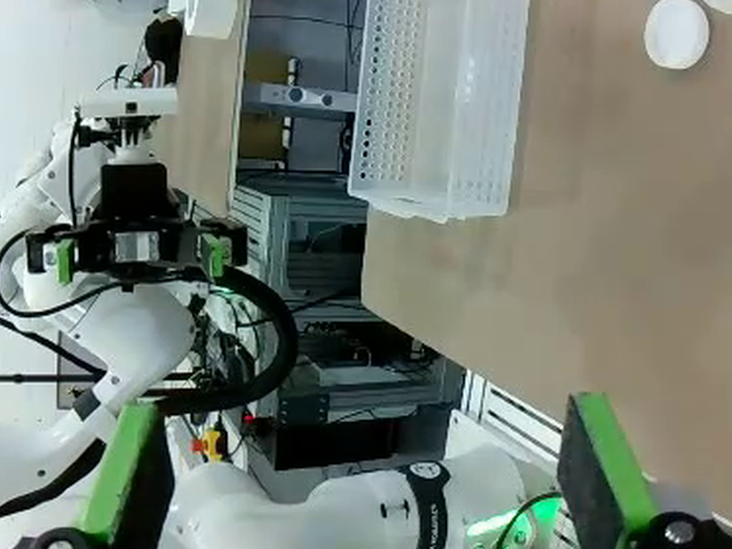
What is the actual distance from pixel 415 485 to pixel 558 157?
30.6cm

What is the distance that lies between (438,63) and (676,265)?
0.348m

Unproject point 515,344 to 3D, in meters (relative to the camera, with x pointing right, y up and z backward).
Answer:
(0.128, -0.061, -0.604)

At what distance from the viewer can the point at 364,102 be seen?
0.790m

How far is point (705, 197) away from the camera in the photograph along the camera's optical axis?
43.8 cm

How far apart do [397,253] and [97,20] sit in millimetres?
2971

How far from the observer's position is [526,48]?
59.9cm

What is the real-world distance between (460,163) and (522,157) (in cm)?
5.5

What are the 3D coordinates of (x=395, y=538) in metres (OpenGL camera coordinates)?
(0.026, -0.226, -0.581)

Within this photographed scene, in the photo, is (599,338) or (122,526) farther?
(599,338)

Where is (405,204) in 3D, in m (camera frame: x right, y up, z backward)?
(0.035, 0.062, -0.637)

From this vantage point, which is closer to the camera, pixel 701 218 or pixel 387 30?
pixel 701 218

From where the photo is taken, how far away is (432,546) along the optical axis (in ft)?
1.950

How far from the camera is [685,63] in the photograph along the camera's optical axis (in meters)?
0.445

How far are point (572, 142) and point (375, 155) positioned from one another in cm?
27.6

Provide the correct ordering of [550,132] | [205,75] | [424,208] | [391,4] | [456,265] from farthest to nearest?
1. [205,75]
2. [391,4]
3. [456,265]
4. [424,208]
5. [550,132]

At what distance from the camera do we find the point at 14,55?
3021mm

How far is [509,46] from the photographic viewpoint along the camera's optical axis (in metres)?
0.600

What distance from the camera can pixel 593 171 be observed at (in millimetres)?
529

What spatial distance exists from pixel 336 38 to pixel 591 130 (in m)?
2.684

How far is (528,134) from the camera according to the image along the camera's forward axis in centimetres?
59.4

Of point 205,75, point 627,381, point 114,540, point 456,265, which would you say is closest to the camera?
point 114,540

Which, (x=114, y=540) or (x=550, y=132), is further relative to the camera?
(x=550, y=132)
